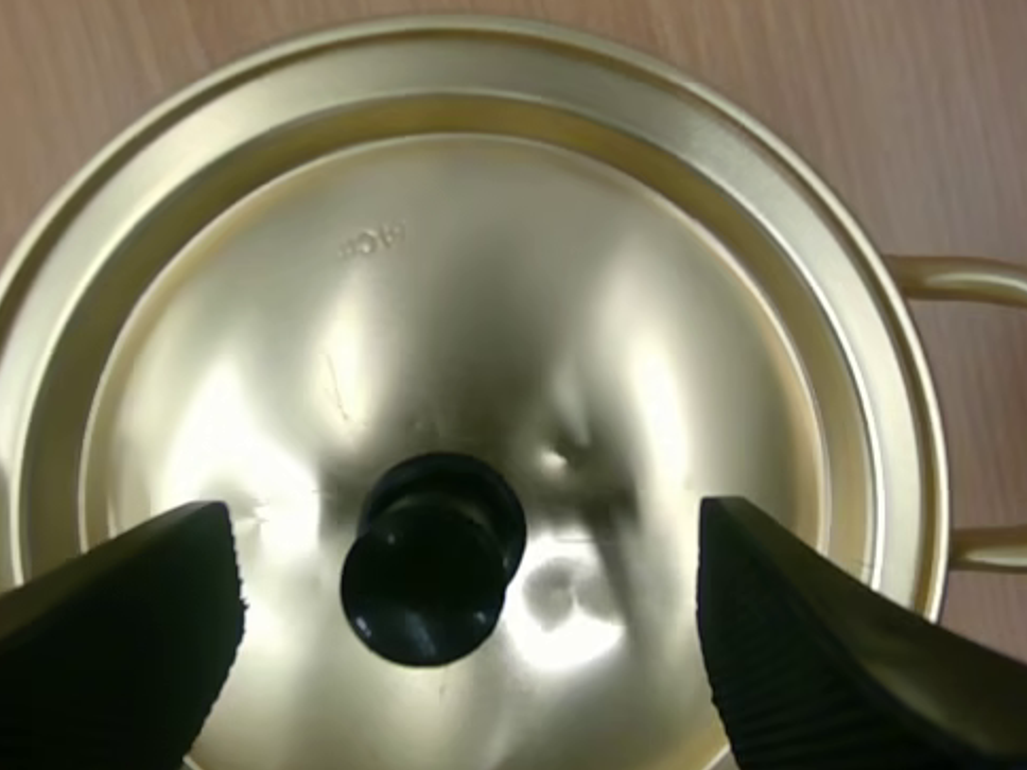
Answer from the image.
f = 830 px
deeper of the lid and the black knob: The lid
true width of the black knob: 22 millimetres
